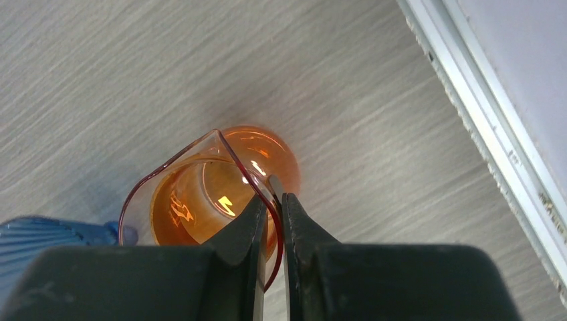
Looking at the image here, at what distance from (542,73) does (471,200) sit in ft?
0.353

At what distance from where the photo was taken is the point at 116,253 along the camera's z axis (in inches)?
1.31

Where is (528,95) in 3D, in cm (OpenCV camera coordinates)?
(18.7, -5.2, 21.5)

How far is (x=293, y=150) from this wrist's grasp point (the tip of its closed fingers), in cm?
9.9

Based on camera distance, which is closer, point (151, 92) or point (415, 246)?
point (415, 246)

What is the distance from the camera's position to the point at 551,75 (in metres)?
0.213

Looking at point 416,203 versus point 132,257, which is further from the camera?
point 416,203

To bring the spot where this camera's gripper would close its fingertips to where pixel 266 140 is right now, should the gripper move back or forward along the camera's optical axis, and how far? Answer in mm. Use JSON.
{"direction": "forward", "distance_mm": 81}

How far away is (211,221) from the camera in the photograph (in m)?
0.169

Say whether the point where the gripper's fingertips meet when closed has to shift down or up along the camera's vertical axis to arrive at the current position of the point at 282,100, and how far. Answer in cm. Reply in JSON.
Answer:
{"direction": "up", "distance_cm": 7.0}

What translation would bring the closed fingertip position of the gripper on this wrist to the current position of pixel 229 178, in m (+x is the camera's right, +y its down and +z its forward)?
(-0.028, -0.009, 0.025)

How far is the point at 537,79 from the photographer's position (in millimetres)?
213

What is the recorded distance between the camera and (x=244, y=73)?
9.34 inches

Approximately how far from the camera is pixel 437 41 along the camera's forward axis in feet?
0.722

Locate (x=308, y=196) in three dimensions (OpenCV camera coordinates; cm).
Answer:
(2.4, 2.8, 24.8)

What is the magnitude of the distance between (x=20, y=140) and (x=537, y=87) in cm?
43.8

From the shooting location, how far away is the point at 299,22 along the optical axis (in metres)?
0.227

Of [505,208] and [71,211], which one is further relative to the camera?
[71,211]

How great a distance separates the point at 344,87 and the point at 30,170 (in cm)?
29.7

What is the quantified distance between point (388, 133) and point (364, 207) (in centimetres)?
6.5

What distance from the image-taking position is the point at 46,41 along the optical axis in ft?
0.815

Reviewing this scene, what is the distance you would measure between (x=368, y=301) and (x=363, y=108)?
0.719ft

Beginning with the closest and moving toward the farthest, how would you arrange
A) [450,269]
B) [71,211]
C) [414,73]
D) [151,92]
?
[450,269] → [414,73] → [151,92] → [71,211]

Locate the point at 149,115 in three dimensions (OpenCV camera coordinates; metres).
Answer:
(-0.113, -0.042, 0.250)

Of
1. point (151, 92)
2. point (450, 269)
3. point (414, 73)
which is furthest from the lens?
point (151, 92)

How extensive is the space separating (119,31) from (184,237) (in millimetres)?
192

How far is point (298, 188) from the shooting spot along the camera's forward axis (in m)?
0.244
